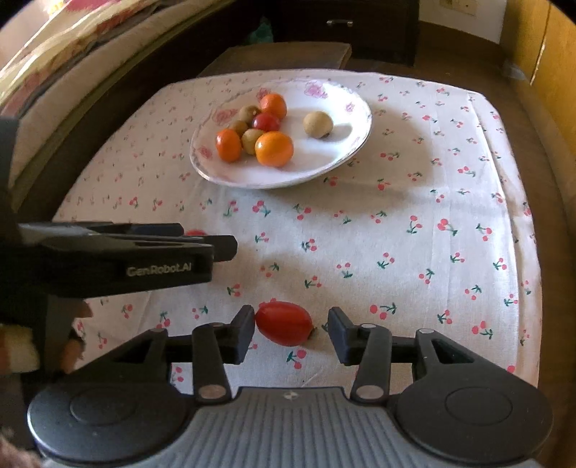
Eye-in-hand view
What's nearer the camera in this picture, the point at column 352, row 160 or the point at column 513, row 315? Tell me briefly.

The closer one is the point at column 513, row 315.

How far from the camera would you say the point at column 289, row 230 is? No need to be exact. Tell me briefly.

Approximately 0.22 m.

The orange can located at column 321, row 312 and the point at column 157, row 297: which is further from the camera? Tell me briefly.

The camera can't see the orange can from here.

